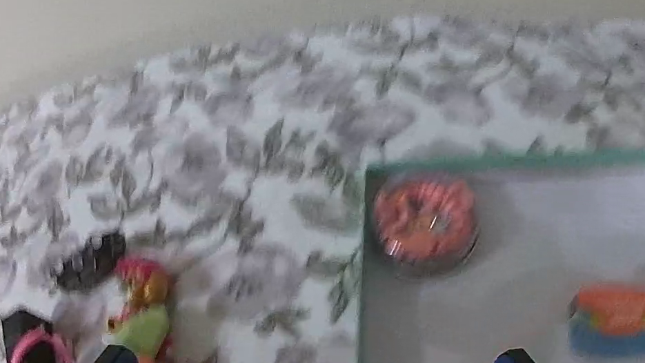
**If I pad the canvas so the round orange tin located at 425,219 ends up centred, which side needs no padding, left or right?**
Left.

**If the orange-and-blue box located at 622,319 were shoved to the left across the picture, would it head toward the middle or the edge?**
The middle.

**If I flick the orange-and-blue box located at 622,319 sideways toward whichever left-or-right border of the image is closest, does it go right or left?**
Right.

